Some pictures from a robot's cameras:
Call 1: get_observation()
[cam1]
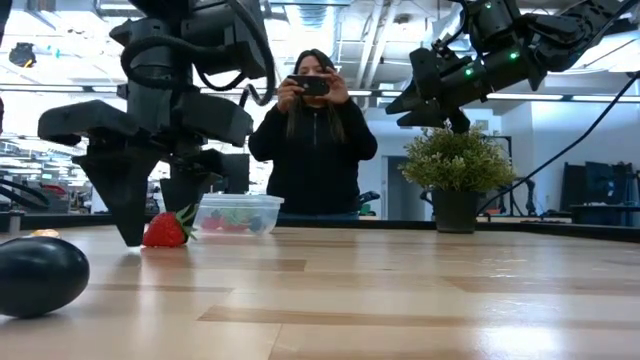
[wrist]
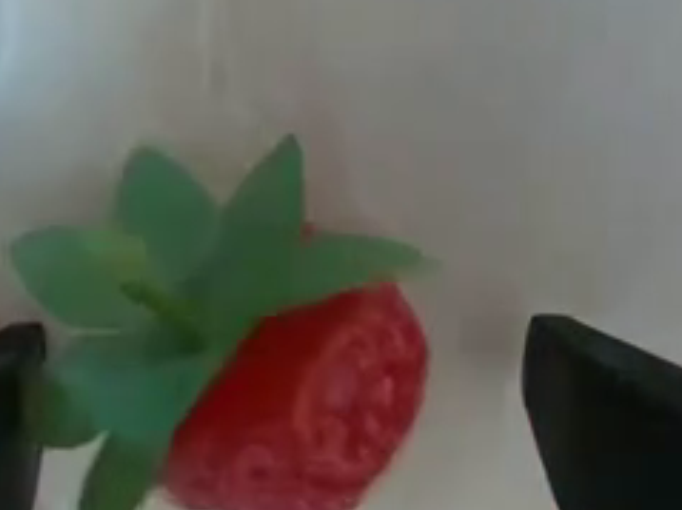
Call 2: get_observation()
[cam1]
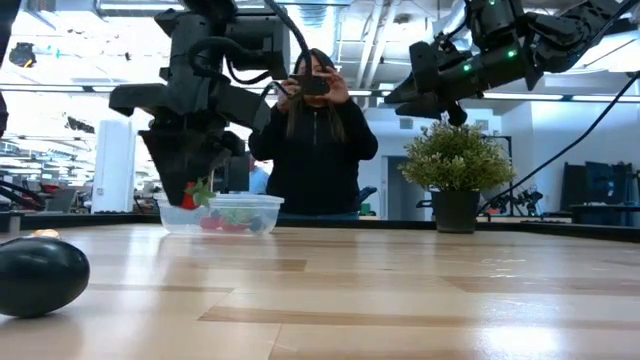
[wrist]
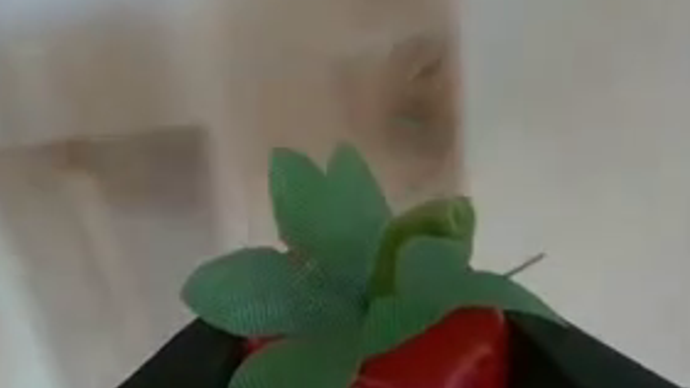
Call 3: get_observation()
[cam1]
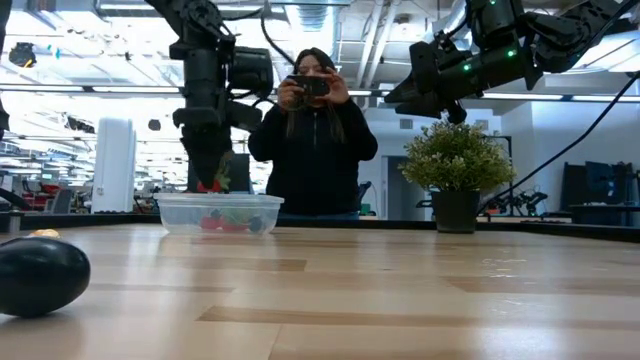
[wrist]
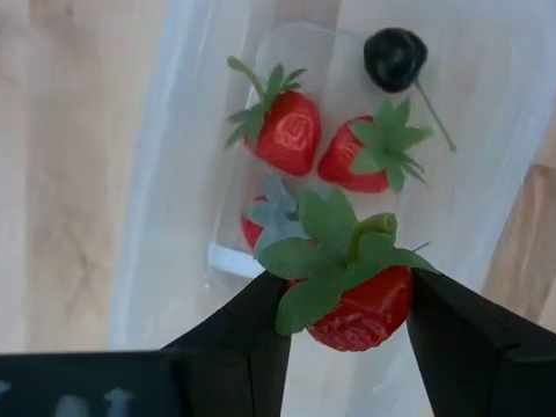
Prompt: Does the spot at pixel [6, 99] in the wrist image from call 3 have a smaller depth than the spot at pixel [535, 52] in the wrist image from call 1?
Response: nope

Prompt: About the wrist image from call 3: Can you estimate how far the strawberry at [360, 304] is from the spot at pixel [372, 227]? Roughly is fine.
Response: 0.02 metres

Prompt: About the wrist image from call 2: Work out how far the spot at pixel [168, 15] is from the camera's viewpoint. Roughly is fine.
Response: 0.13 metres

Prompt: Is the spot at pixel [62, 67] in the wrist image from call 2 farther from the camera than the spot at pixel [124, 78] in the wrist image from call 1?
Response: yep

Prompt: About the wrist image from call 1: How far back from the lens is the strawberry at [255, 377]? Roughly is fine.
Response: 0.10 metres

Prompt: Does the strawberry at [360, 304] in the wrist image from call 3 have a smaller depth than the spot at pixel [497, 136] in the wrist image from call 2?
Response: yep

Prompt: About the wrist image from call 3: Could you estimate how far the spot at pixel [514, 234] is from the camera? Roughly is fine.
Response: 0.17 metres

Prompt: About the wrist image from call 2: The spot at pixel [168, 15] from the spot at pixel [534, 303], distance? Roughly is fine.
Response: 0.07 metres

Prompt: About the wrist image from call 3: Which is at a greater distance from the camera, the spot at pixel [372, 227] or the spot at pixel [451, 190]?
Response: the spot at pixel [451, 190]

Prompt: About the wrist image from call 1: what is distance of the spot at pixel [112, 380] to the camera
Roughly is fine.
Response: 0.10 metres

